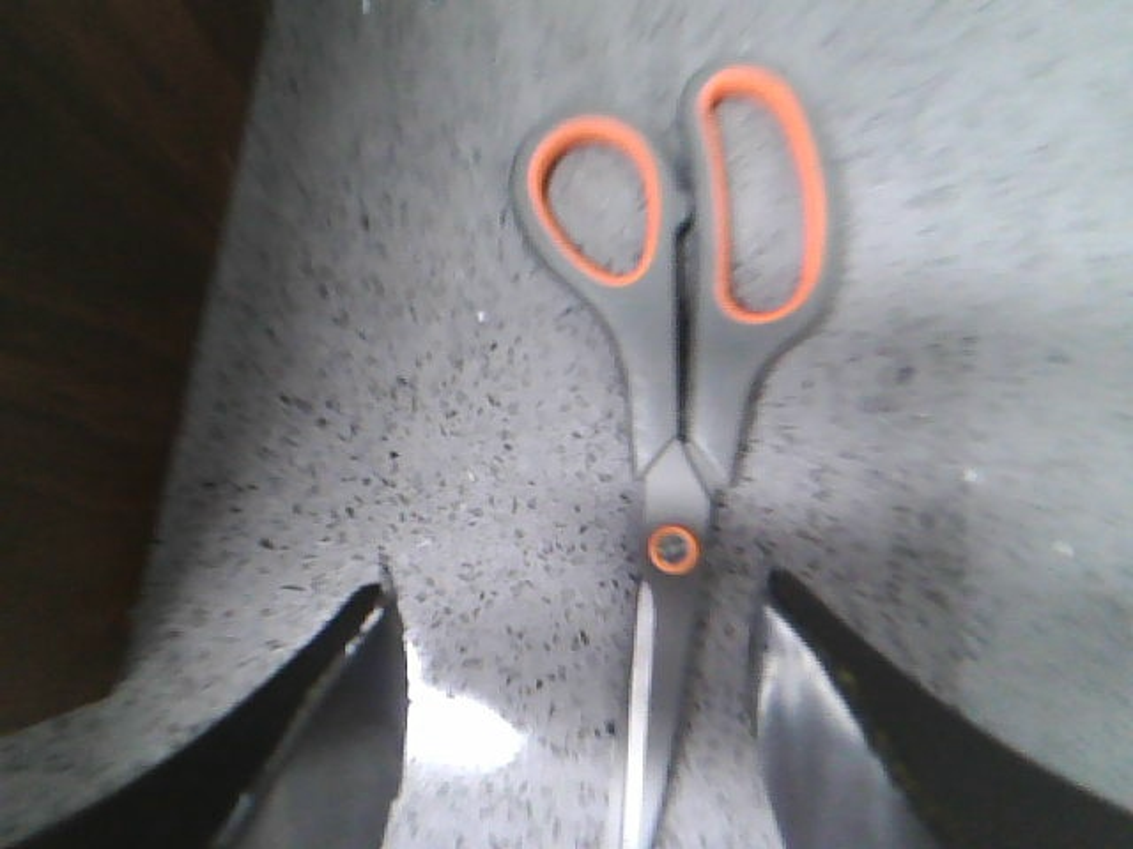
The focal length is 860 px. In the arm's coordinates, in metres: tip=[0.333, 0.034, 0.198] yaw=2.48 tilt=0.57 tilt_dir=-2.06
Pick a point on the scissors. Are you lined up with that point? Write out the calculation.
Scissors: at (682, 338)
Going straight down, the gripper lands at: (618, 613)
Error right in the picture: about 0.018 m
Error up in the picture: about 0.065 m
Picture right, in the arm's axes = (cos(yaw), sin(yaw)) = (cos(2.48), sin(2.48)) = (-0.789, 0.614)
Picture up, in the arm's axes = (-sin(yaw), cos(yaw)) = (-0.614, -0.789)
Move = error right * picture right + error up * picture up = 0.018 * (-0.789, 0.614) + 0.065 * (-0.614, -0.789) = (-0.054, -0.040) m
New position = tip + move = (0.333, 0.034) + (-0.054, -0.040) = (0.279, -0.006) m
Distance to move = sqrt((-0.054)^2 + (-0.040)^2) = 0.067 m
Lined up (within 0.02 m)? 0.067 >= 0.02, so no
